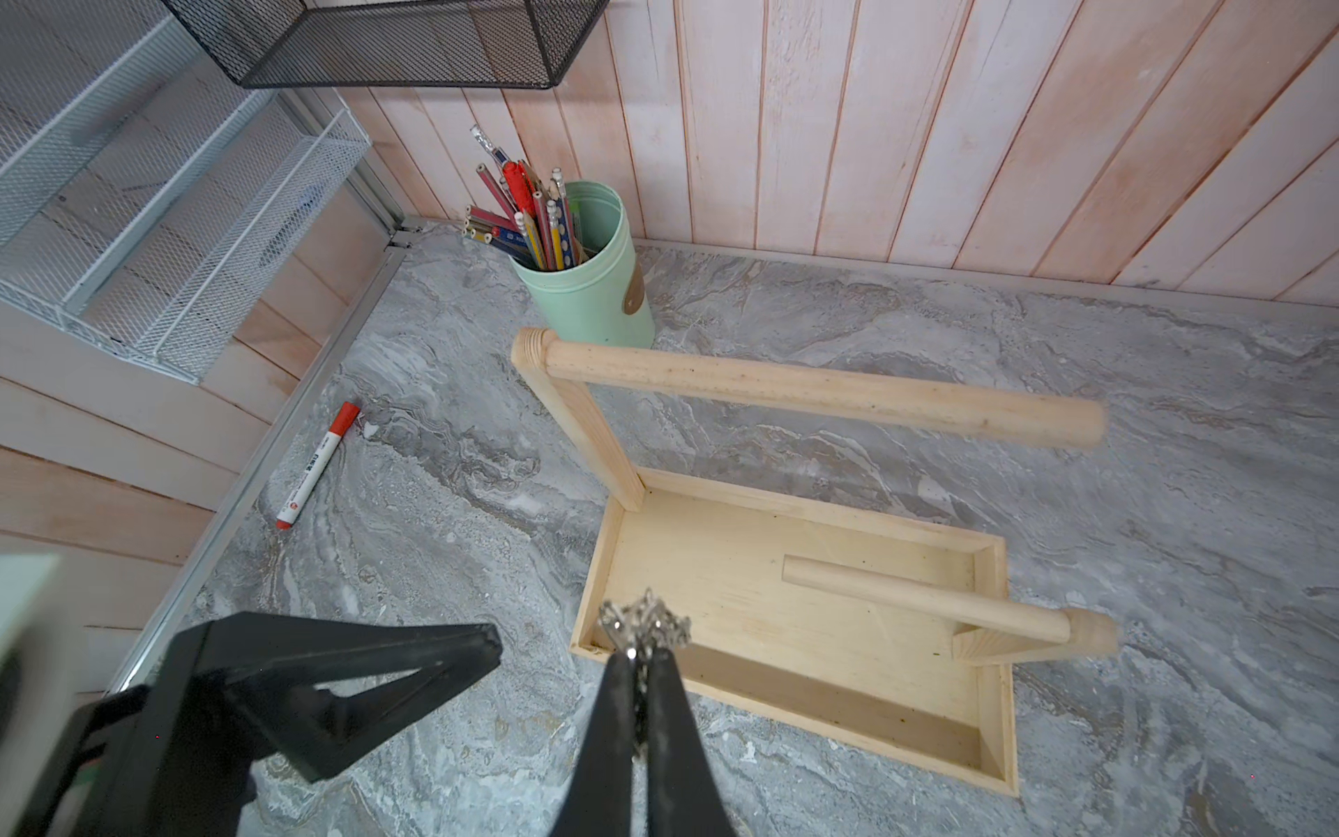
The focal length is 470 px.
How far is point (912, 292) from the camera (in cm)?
48.3
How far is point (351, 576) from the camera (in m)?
0.483
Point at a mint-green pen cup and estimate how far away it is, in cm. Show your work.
Location: (593, 303)
Edges: (527, 285), (636, 258)
Size in the image = √((636 - 527)² + (285 - 258)²) = 112 px
True size ≈ 9.7 cm
Depth = focal length × true size / size in the image = 470 × 9.7 / 112 = 40.7 cm
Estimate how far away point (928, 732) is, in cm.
33.4
